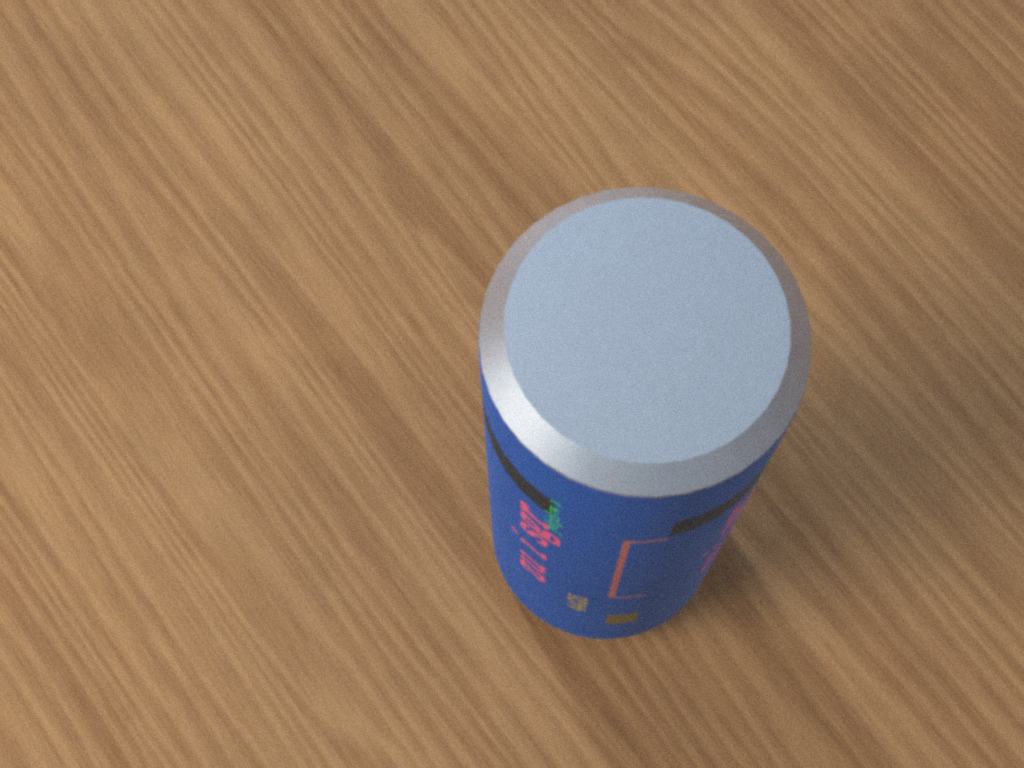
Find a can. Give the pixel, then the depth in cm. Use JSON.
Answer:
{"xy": [632, 400], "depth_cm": 22.3}

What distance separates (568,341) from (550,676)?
0.452ft

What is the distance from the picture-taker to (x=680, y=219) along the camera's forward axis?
0.767 ft

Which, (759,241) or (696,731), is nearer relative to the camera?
(759,241)

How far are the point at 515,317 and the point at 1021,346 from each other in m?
0.192

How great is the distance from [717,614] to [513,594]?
0.049 m

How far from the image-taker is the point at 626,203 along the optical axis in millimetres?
235

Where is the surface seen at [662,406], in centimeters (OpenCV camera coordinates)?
(2.3, 0.3, 22.3)

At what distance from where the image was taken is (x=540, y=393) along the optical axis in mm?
224

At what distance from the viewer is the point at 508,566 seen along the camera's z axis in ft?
1.062

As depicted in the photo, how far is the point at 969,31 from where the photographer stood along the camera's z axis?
40.1 centimetres

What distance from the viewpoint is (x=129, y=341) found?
0.371 meters

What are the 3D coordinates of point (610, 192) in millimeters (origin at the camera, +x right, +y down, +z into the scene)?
(16, -31, 239)

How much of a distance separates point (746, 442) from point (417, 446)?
151 millimetres

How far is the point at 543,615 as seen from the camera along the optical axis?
33.6 cm

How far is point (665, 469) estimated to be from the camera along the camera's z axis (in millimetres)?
220

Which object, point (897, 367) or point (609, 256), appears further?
point (897, 367)

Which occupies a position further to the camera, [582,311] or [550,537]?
[550,537]
